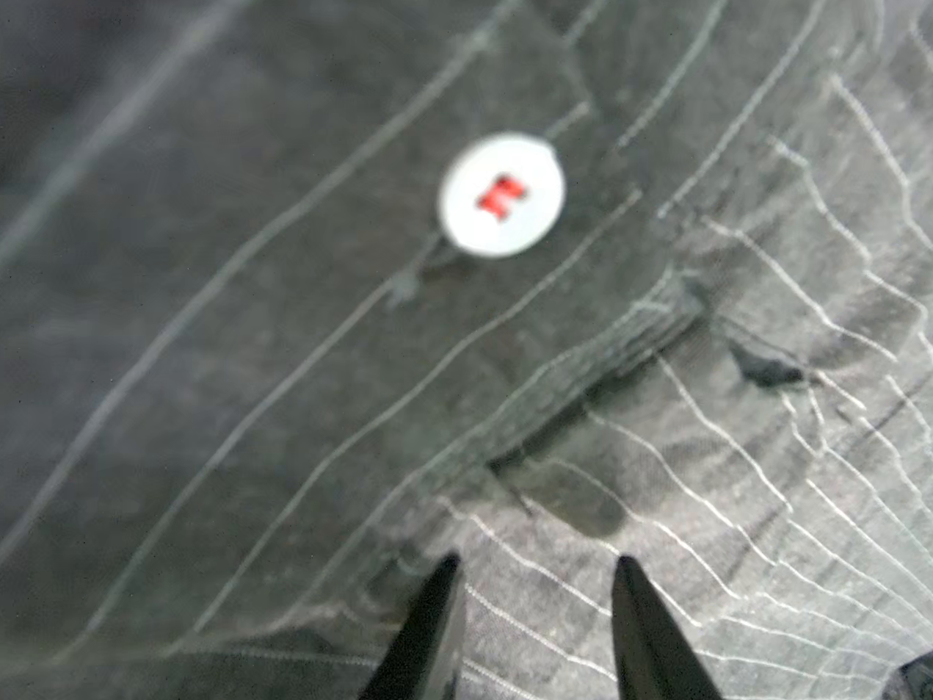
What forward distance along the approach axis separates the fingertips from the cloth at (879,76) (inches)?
0.7
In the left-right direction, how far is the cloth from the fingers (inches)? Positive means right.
2.1
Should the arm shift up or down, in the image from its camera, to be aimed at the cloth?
up
